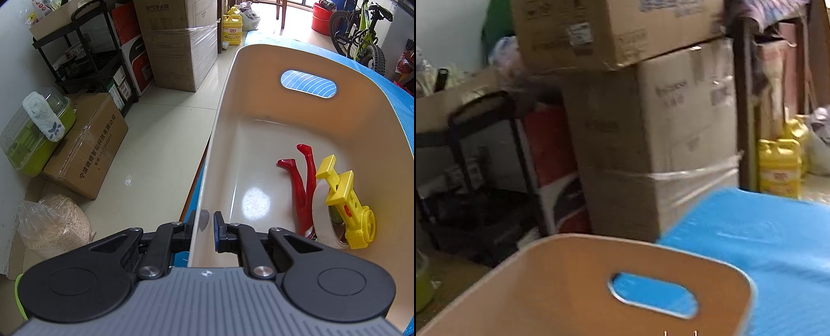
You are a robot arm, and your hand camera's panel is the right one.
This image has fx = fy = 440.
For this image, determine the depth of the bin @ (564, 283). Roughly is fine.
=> 37 centimeters.
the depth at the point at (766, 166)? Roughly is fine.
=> 141 centimeters.
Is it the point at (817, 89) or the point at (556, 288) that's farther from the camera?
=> The point at (817, 89).
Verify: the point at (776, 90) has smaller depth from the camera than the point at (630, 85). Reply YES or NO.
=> NO.
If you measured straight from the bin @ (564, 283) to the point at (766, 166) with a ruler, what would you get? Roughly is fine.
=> 116 centimeters.
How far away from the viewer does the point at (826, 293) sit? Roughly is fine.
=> 40 centimeters.
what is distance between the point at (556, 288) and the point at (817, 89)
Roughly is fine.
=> 177 centimeters.
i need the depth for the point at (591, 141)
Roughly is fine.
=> 105 centimeters.
